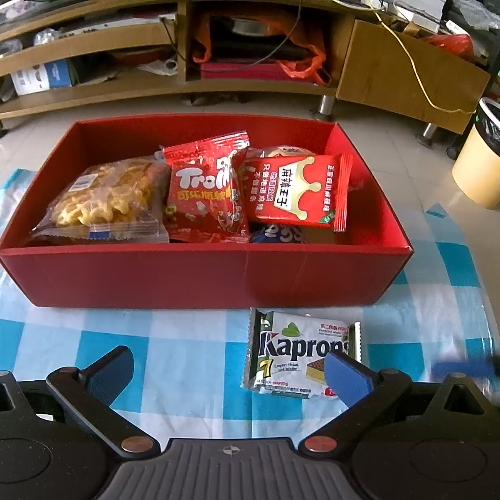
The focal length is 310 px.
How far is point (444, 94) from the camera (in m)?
0.562
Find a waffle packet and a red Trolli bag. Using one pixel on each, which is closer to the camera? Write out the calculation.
Waffle packet: at (107, 200), depth ≈ 19.3 cm
Red Trolli bag: at (207, 195), depth ≈ 23.5 cm
Comparison: 19.3 < 23.5
Answer: waffle packet
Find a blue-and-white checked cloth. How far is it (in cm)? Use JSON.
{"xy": [169, 333], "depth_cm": 21.9}
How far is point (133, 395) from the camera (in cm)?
19.4
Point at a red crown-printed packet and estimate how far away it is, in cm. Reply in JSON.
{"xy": [298, 191], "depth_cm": 21.7}
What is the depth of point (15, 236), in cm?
18.1
